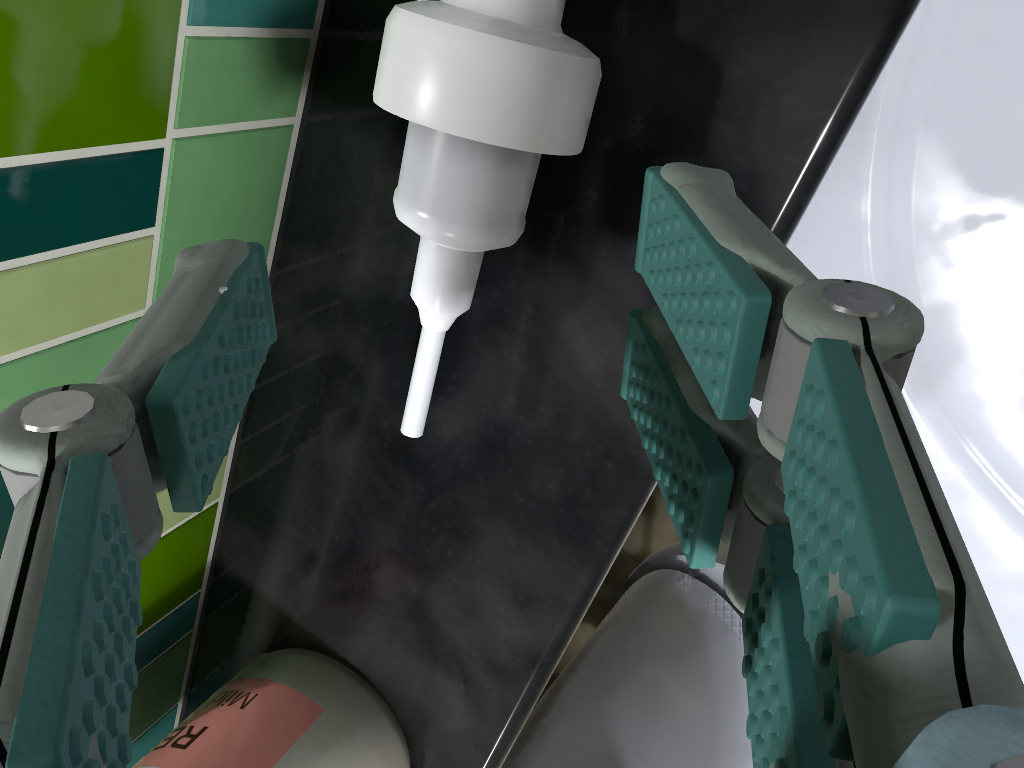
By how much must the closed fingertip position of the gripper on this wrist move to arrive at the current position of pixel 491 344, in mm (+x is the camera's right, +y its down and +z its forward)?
(3, -3, 103)

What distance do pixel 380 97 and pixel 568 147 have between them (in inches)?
1.60

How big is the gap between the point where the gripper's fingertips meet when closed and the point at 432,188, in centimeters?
5.9

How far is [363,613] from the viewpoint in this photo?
29.5 cm

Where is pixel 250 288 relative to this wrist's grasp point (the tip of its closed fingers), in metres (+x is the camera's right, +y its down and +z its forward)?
(-0.032, -0.007, -0.002)

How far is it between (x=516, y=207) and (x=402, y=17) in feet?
0.148

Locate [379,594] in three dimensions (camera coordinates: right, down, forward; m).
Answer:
(-0.047, 0.074, 0.288)

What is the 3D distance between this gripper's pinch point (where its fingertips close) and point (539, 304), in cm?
9.4

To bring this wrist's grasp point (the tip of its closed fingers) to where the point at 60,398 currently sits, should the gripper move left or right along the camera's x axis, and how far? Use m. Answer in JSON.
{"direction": "left", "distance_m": 0.042}

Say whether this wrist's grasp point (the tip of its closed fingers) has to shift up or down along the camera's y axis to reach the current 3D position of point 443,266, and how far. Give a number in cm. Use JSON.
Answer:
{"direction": "up", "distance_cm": 1.9}

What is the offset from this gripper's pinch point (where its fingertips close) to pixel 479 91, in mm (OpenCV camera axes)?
(3, -49, 29)

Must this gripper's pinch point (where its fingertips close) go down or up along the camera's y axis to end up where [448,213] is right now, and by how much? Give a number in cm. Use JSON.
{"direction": "up", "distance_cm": 2.9}

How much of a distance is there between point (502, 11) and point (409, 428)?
4.05 inches

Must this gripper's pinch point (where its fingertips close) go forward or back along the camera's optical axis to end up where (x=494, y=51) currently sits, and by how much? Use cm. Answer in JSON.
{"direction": "forward", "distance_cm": 2.6}

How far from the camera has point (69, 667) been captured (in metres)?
0.064

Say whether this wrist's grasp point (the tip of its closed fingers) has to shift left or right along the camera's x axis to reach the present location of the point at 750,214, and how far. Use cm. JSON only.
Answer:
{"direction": "right", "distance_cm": 4.3}

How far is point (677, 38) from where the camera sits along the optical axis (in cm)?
18.4

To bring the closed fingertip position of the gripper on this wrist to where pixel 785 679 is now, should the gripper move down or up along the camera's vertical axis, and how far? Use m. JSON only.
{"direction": "down", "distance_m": 0.037}

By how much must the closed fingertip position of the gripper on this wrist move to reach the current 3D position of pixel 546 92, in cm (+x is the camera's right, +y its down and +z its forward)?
(1.6, -5.0, 3.2)

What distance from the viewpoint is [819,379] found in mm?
81
